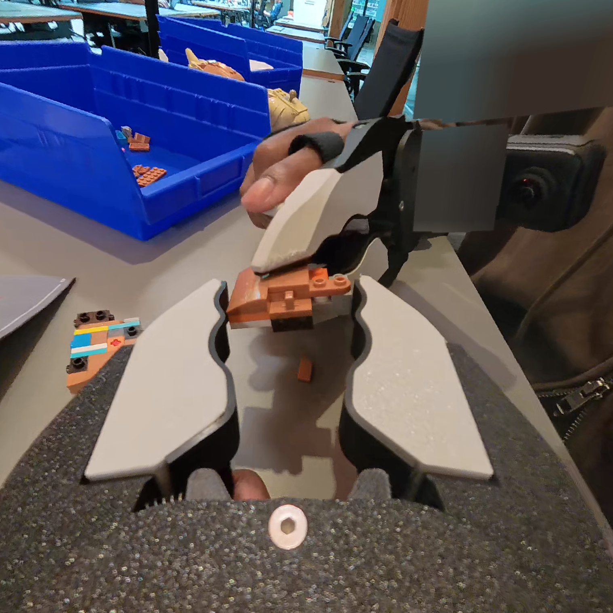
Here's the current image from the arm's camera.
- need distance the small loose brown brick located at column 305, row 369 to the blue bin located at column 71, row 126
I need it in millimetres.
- About 240 mm
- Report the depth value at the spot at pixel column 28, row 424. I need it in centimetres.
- About 16.1 cm
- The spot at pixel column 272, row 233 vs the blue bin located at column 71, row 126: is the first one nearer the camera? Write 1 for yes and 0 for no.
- 1
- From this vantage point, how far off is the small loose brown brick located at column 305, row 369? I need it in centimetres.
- About 21.1 cm
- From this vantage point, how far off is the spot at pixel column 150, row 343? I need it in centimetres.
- About 8.9 cm
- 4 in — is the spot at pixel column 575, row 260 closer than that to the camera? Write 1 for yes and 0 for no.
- 0
